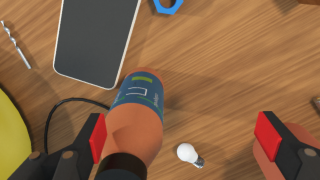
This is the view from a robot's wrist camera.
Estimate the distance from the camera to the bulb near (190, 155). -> 11 inches
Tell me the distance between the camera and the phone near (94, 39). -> 9 inches
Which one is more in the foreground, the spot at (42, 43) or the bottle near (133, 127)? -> the bottle near (133, 127)
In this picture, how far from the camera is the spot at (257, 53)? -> 9 inches
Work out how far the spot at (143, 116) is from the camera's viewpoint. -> 6 inches
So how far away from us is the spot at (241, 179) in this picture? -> 12 inches
